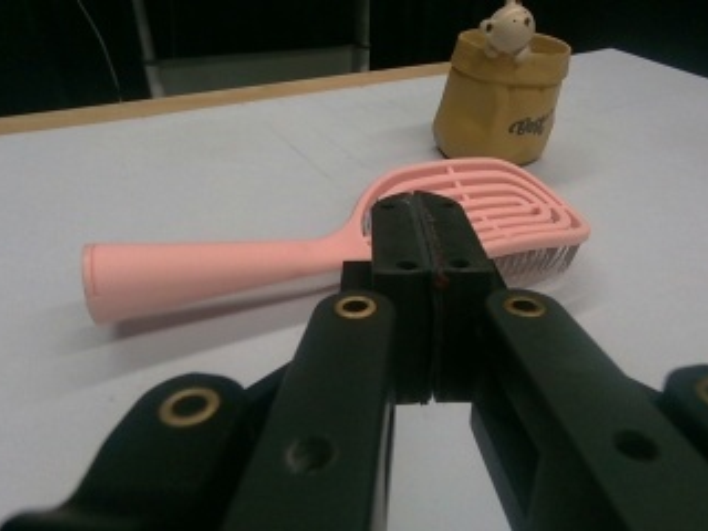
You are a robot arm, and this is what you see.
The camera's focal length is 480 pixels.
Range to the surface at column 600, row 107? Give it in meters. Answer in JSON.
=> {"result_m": 0.452}
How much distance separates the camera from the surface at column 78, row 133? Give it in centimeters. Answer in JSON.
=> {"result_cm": 35.7}
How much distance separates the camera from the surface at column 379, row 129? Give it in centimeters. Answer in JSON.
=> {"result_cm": 38.6}
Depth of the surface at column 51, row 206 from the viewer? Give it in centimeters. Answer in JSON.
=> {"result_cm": 27.5}
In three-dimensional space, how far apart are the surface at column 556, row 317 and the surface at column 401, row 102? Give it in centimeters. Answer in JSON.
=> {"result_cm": 39.8}
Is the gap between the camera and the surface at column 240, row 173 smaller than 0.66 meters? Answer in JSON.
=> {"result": true}
